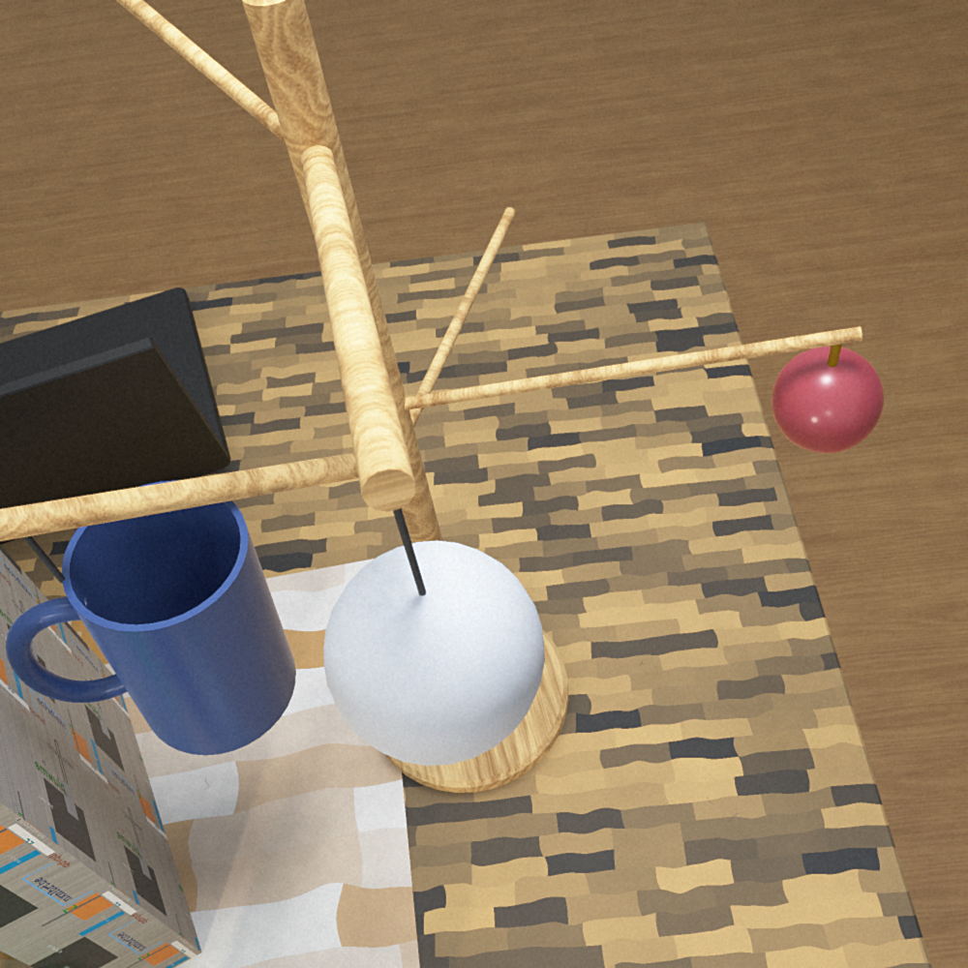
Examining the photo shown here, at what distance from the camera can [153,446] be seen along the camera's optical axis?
71.4cm

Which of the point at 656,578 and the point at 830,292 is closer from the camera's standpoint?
the point at 656,578

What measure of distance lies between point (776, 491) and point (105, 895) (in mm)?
493

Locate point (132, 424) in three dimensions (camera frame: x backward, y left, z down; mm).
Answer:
(-672, 233, -39)

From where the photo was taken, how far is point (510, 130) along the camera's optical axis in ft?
6.99

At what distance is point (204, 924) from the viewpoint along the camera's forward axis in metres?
0.58

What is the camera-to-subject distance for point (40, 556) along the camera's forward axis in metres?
0.38

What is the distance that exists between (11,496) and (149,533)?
31.8 centimetres

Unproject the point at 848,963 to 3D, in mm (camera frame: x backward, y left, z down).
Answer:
(-532, -191, 251)

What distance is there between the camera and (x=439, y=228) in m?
1.96

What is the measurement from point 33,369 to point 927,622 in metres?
1.11

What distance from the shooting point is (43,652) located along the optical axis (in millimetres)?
540

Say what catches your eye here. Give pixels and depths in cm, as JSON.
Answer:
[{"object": "ball", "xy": [434, 653], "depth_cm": 23.4}]

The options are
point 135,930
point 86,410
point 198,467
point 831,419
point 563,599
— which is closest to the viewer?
point 831,419

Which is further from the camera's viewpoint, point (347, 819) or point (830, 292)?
point (830, 292)

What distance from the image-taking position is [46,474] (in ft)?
2.28

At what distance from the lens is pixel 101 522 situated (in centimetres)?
38.1

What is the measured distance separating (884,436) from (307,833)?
119.9 centimetres
